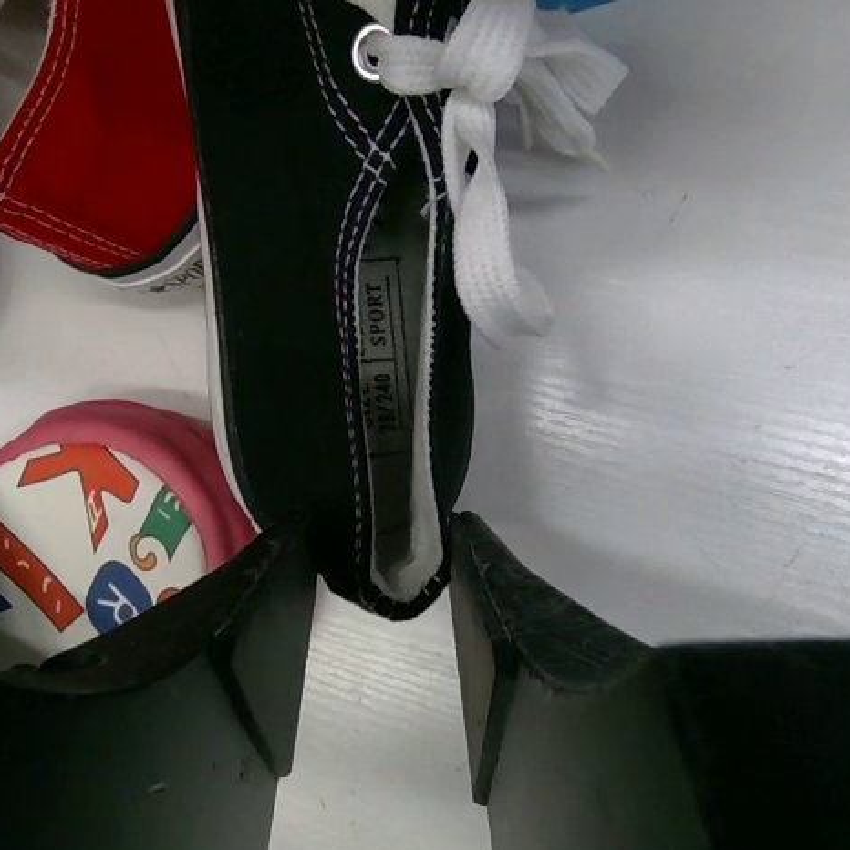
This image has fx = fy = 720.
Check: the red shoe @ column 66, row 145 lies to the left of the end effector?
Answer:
yes
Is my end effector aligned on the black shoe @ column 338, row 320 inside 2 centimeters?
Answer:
no
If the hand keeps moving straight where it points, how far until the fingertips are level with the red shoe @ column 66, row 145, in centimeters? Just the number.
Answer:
7.0
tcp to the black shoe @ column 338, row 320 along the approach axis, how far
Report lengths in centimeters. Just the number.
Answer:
2.5
